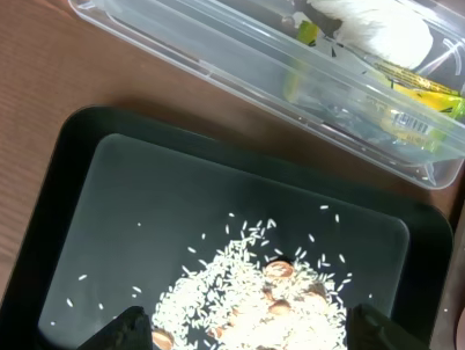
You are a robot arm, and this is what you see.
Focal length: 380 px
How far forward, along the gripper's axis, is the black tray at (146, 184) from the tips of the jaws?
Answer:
roughly 18.2 cm
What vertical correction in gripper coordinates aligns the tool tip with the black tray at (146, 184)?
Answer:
down 4.6 cm
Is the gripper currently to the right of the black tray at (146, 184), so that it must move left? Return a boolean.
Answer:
true
